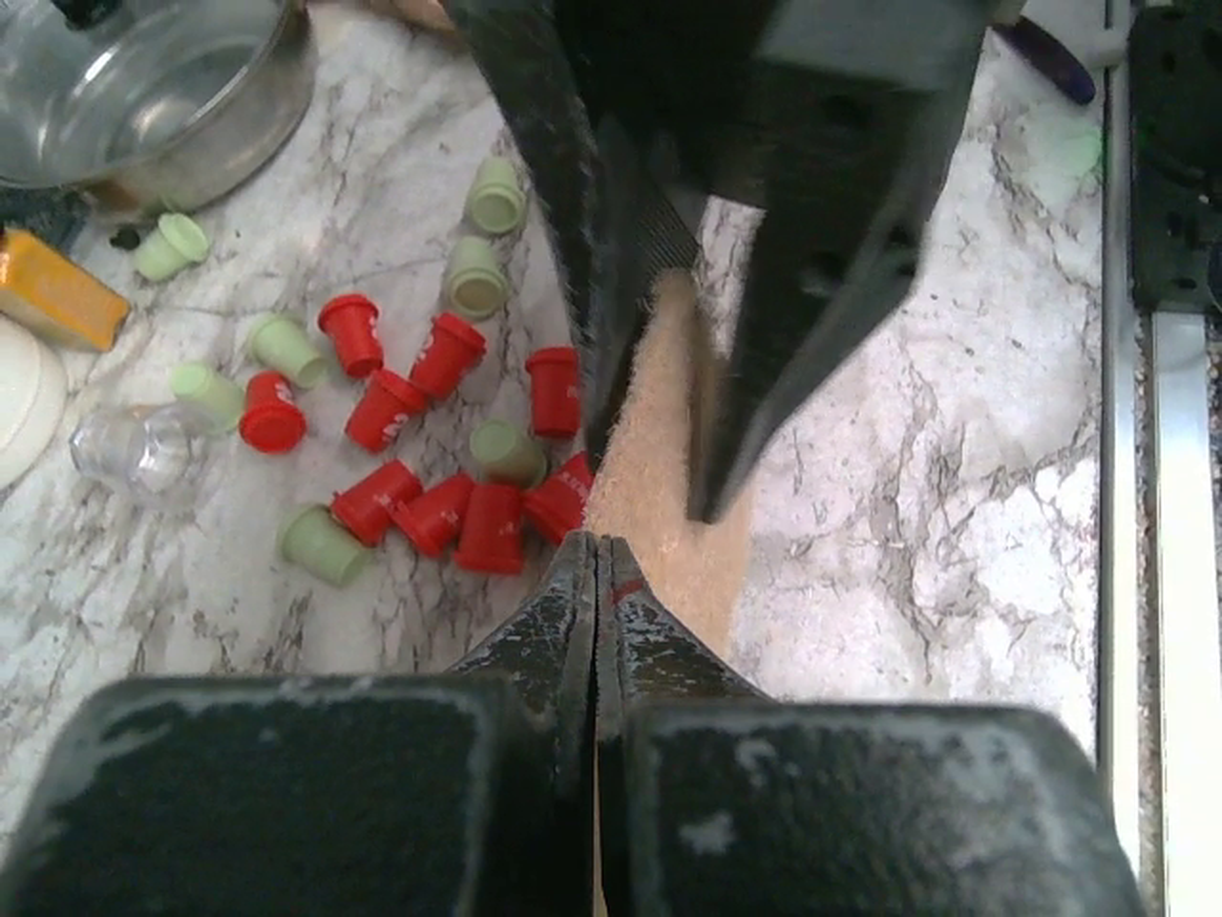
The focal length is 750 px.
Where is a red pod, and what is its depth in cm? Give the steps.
Location: (430, 520)
Edge pixels: (427, 491), (453, 540)
Size in the image = sqrt((453 - 427)^2 + (540 - 491)^2) = 55 px
Real size: about 2.8 cm
Depth = focal length * real size / size in the image = 750 * 2.8 / 55 = 38.2 cm
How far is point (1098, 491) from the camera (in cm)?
33.8
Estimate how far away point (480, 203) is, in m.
0.454
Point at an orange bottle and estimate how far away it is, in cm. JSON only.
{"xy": [48, 295], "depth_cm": 47.1}
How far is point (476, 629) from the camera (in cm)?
37.7
